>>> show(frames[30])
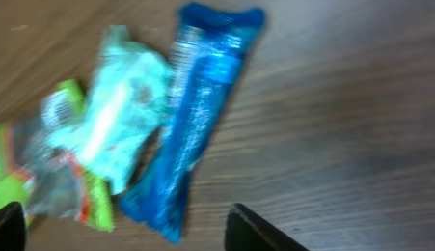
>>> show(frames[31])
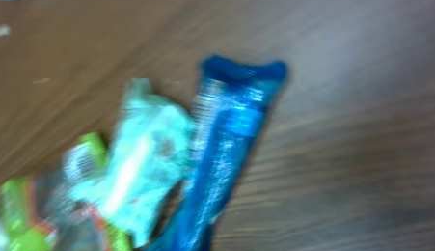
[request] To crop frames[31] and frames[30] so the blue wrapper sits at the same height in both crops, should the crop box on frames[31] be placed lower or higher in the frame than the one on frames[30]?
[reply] lower
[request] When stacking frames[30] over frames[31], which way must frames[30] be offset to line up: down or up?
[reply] down
